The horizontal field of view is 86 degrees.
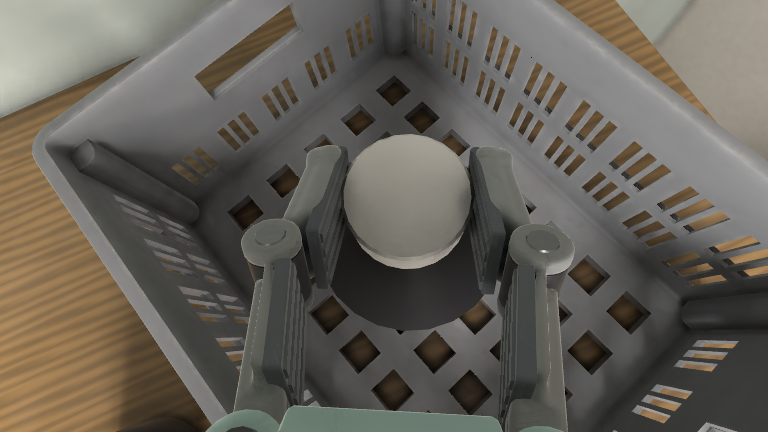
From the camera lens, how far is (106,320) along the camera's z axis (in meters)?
0.39

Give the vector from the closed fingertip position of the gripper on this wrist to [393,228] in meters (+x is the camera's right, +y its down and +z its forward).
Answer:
(-0.005, 0.009, -0.010)

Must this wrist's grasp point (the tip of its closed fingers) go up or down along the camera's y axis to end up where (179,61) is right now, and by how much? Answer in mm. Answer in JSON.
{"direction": "up", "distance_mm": 97}

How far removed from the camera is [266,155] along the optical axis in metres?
0.41

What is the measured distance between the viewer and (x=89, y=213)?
23.5 centimetres

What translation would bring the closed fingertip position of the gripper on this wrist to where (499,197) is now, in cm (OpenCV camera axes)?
(2.4, 0.0, -2.2)

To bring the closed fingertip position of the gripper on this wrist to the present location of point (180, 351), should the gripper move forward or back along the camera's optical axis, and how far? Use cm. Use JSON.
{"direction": "forward", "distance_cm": 7.4}

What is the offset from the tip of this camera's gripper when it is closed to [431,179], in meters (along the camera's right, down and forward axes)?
(0.007, -0.006, -0.006)

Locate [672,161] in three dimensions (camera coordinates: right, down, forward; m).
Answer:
(0.177, -0.034, 0.254)

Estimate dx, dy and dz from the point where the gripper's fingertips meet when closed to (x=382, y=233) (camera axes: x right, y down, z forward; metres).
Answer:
(-0.008, 0.011, -0.010)

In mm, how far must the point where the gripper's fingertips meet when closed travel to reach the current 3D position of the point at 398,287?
41

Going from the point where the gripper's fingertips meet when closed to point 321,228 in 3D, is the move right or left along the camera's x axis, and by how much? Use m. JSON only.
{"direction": "left", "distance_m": 0.024}

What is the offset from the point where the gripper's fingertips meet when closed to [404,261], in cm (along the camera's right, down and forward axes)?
(-0.1, 1.9, -1.1)

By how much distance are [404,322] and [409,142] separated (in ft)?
0.26

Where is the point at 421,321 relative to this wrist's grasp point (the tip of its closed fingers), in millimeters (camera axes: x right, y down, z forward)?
(8, 49, 35)

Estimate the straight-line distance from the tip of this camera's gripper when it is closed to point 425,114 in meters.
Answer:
0.31

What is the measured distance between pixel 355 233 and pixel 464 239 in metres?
0.05

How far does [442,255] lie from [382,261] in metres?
0.02

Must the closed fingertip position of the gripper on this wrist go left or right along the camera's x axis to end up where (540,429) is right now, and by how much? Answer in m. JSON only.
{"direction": "right", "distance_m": 0.017}

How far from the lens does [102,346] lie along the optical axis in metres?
0.38
